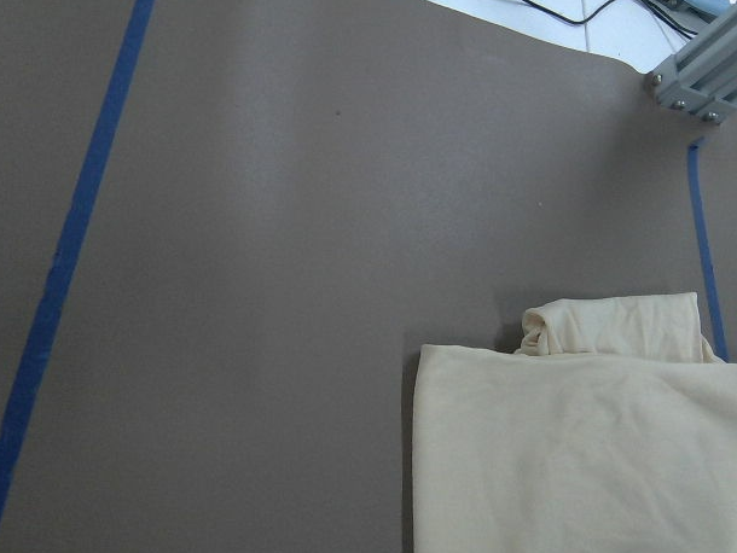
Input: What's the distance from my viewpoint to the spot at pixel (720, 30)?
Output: 39 cm
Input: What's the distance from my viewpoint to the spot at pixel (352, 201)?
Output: 32 cm
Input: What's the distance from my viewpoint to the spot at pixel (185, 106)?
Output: 31 cm
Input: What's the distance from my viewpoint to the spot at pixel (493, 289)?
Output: 33 cm
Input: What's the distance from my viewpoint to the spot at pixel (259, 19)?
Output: 35 cm
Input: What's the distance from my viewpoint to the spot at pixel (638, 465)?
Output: 32 cm
